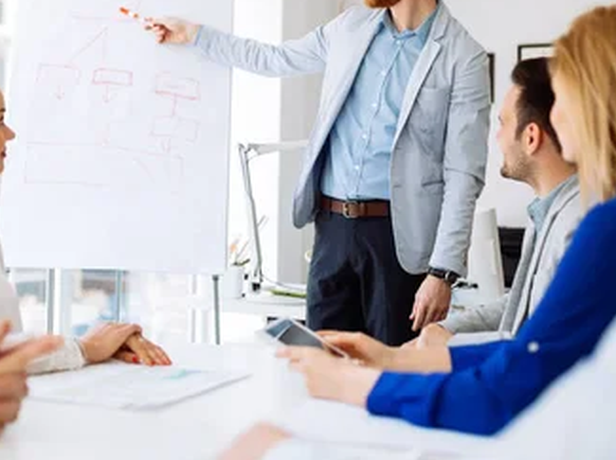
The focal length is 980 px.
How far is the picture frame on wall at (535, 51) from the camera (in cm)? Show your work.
Opposite edges: (516, 53), (553, 49)
True span ≈ 21.2 cm
Span in pixels = sqrt((553 - 516)^2 + (53 - 49)^2) = 37 px
Distance from the camera = focal length * true span / span in pixels = 980 * 21.2 / 37 = 561.5 cm
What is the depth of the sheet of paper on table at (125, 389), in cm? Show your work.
Opposite edges: (30, 378), (223, 387)
True span ≈ 30.1 cm
Span in pixels = sqrt((223 - 30)^2 + (387 - 378)^2) = 193 px
Distance from the camera = focal length * true span / span in pixels = 980 * 30.1 / 193 = 152.8 cm
